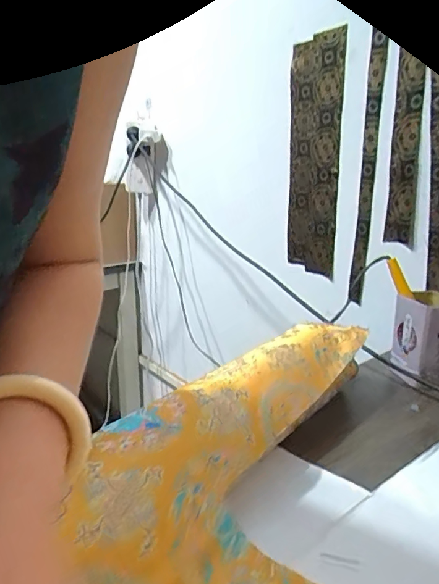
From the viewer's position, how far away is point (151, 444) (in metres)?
0.35

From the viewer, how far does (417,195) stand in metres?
0.63

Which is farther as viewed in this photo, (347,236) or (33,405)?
(347,236)

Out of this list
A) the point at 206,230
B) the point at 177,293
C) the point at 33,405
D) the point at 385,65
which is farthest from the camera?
the point at 177,293

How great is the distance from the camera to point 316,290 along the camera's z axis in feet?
2.59

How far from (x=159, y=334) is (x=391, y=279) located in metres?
0.78

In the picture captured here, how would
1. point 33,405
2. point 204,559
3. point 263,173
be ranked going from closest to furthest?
1. point 33,405
2. point 204,559
3. point 263,173

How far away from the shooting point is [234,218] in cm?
95.3

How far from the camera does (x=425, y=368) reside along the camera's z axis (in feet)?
1.86

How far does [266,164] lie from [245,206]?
9.6 cm

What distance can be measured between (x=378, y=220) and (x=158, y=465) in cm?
50.4

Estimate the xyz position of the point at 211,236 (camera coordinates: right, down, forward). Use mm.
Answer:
(-18, -127, 1038)

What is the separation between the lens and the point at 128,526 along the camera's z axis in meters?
0.30

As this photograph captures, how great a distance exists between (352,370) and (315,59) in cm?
52.3

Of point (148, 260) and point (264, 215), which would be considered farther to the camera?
point (148, 260)

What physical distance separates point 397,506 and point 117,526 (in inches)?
9.33

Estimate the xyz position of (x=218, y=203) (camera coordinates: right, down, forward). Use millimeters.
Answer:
(-2, -194, 988)

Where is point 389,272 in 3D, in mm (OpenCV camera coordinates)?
(226, -26, 603)

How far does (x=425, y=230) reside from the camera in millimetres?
617

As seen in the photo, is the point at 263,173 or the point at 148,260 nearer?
the point at 263,173

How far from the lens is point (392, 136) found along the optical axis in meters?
0.66

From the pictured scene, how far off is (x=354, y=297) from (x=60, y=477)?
576 millimetres

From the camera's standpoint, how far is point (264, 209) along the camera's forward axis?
2.888 feet
